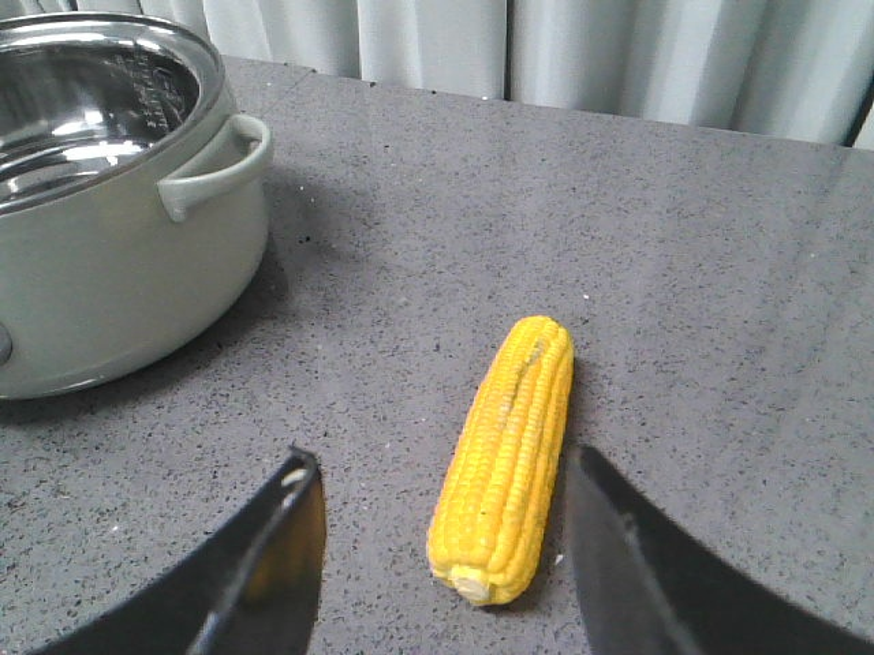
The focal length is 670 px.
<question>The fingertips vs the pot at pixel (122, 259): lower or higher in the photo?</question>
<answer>Lower</answer>
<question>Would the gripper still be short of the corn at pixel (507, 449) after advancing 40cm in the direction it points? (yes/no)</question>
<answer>No</answer>
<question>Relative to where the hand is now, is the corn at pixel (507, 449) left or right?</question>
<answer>right</answer>
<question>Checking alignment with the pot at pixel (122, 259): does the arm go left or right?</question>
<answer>left</answer>
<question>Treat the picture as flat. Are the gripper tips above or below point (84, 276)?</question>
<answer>Below</answer>
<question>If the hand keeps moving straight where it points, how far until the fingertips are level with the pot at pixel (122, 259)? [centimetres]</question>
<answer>22.5</answer>
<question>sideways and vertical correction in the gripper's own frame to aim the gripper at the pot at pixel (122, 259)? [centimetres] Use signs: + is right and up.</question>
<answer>(-15.6, -2.1)</answer>
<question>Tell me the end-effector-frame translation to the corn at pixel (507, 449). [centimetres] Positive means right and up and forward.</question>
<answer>(3.1, -9.0, 15.8)</answer>
